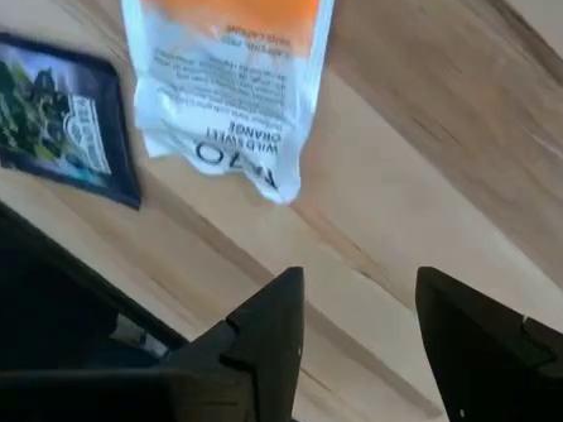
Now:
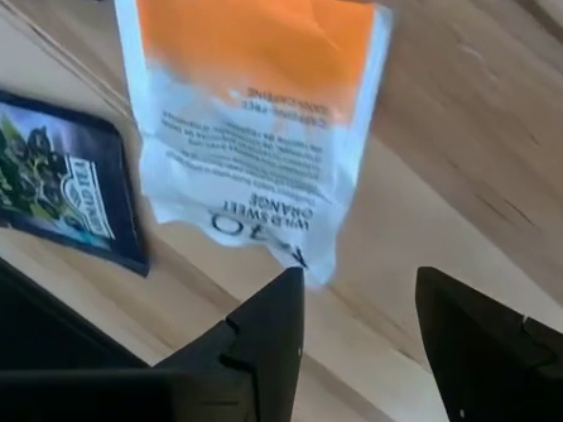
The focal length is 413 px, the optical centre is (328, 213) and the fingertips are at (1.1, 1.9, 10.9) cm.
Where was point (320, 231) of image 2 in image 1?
[286, 154]
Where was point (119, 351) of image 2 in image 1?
[112, 293]
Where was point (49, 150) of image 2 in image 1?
[54, 90]
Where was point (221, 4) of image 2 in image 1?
out of view
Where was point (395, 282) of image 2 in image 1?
[352, 203]
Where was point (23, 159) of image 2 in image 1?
[29, 100]
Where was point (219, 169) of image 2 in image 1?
[202, 101]
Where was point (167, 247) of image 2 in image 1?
[156, 180]
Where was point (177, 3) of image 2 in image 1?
out of view
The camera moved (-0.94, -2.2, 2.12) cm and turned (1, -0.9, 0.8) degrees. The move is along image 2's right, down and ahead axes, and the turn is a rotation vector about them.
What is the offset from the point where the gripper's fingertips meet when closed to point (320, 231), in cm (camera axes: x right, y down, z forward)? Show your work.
Same point in image 1: (286, 154)
Lens distortion: small
Without the rotation = (286, 154) rotated by (-1, 0.9, -0.8) degrees = (292, 162)
Shift in y = 162 − 231 = -69 px
Pixels from centre = 162 − 213 = -51 px
Depth = (focal length × move down − pixels from centre × move ahead) ÷ shift = (413 × (-2.2) − (-51) × 2.12) ÷ (-69) = (-908.6 − (-108.12)) ÷ (-69) = -800.48 ÷ (-69) = 11.6 cm
Right of the camera = (x − centre x) × depth ÷ focal length = (320 − 328) × 11.6 ÷ 413 = -0.2 cm
Down from the camera = (y − centre y) × depth ÷ focal length = (231 − 213) × 11.6 ÷ 413 = 0.5 cm
Offset = (right, down, depth) − fingertips = (-0.2, 0.5, 11.6) − (1.1, 1.9, 10.9) = (-1.3, -1.4, 0.7) cm
Is that point where the fingertips would close? maybe
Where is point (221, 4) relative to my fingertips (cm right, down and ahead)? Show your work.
Same point in image 1: out of view, so can't triangulate
Estimated depth ≈ 9.4 cm
Right of the camera = (x − centre x) × depth ÷ focal length = (221 − 328) × 9.4 ÷ 413 = -2.4 cm
Down from the camera = (y − centre y) × depth ÷ focal length = (4 − 213) × 9.4 ÷ 413 = -4.8 cm
Offset = (right, down, depth) − fingertips = (-2.4, -4.8, 9.4) − (1.1, 1.9, 10.9) = (-3.5, -6.7, -1.5) cm
Is that point where the fingertips would close? no
